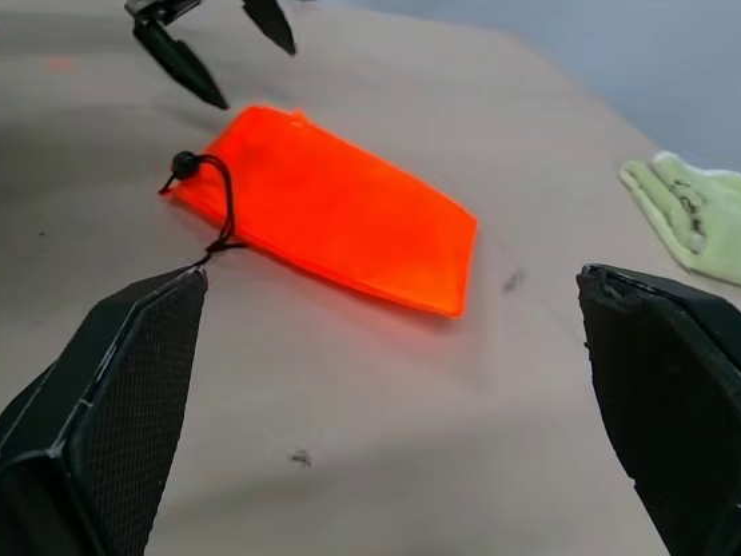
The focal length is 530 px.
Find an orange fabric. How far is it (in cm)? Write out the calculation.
Location: (323, 205)
Opposite edges: (209, 146), (467, 275)
Size in the image = sqrt((467 - 209)^2 + (275 - 146)^2) = 288 px
Physical size: about 19.0 cm
Depth = focal length * physical size / size in the image = 530 * 19.0 / 288 = 35.0 cm
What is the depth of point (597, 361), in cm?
9.2
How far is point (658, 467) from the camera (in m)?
0.074
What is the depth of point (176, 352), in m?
0.084
